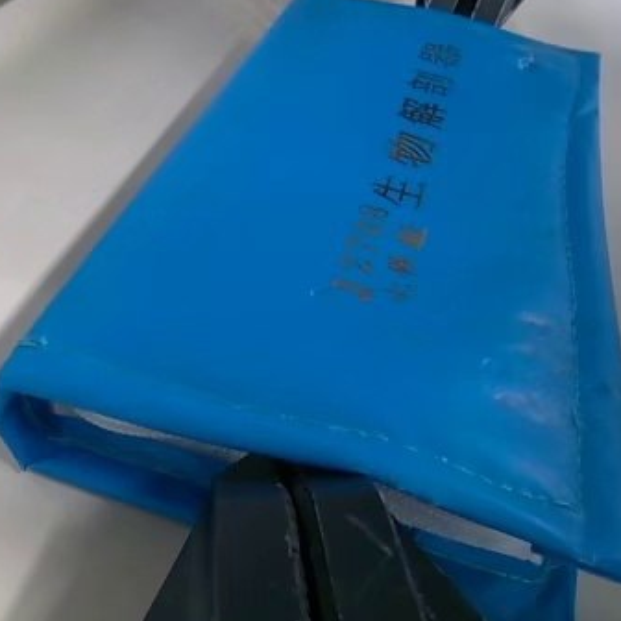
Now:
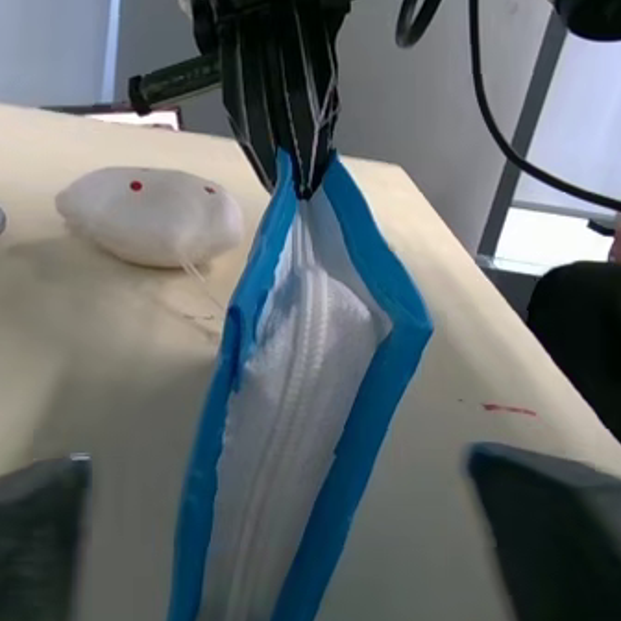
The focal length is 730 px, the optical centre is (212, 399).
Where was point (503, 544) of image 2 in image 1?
on the gripper
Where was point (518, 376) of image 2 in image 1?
out of view
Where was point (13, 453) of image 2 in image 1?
[130, 139]
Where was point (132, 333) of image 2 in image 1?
hidden
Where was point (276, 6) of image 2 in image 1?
out of view
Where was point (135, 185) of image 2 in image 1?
out of view
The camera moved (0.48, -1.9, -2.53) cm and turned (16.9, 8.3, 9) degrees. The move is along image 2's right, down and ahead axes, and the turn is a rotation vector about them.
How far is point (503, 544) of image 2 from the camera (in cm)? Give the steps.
Same point in image 1: it moves with the camera, so can't triangulate
Estimated depth ≈ 8.9 cm
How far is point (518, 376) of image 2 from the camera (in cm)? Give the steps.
Same point in image 1: out of view, so can't triangulate
Estimated depth ≈ 29.6 cm
